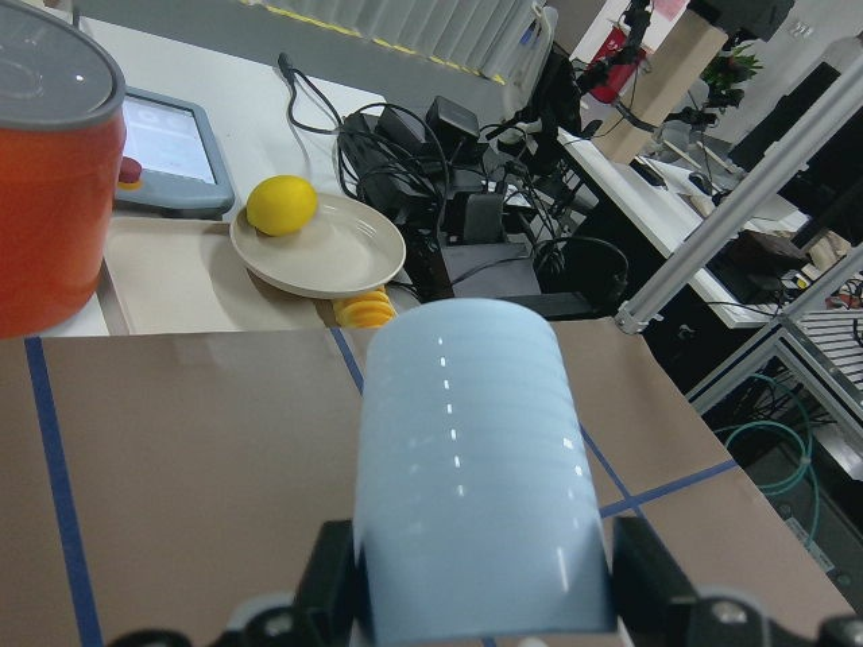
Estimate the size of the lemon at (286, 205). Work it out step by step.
Actual size: about 7.7 cm
Edges: (247, 205), (316, 205)
Apparent size = 316 - 247 = 69 px
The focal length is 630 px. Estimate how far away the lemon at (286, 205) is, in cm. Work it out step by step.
Distance = focal length * actual size / apparent size = 630 * 7.7 / 69 = 70.3 cm
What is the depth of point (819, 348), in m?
1.24
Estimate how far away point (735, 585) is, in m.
0.61
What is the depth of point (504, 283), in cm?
79.3
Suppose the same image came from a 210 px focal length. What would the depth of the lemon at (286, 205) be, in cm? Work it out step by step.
Distance = focal length * actual size / apparent size = 210 * 7.7 / 69 = 23.4 cm
